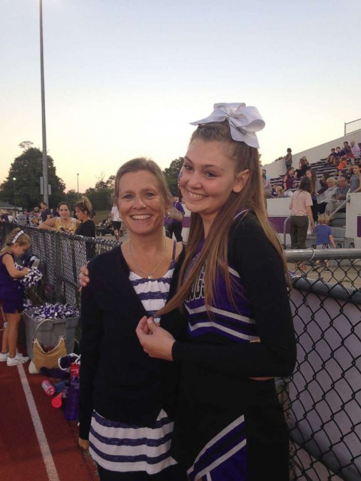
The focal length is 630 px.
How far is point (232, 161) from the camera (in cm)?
207.1
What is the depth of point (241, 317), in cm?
201.6
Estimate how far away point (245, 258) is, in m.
1.987
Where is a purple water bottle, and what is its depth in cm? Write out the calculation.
Position in the image: (73, 400)
Endpoints: (70, 420), (75, 376)
Apparent size = sqrt((75 - 70)^2 + (420 - 376)^2) = 44 px
Actual size ≈ 24.6 cm
Distance = focal length * actual size / apparent size = 630 * 24.6 / 44 = 352.2 cm
